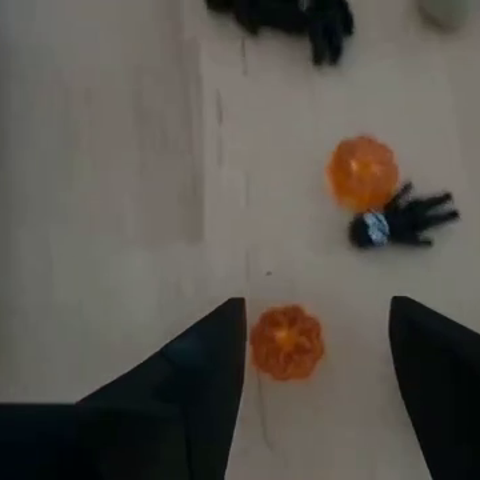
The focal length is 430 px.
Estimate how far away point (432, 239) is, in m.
0.144
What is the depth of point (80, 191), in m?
0.142
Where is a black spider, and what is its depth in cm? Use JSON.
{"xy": [406, 220], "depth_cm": 13.6}
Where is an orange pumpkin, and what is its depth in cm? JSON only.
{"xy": [286, 342], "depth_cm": 13.0}
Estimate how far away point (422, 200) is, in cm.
13.7
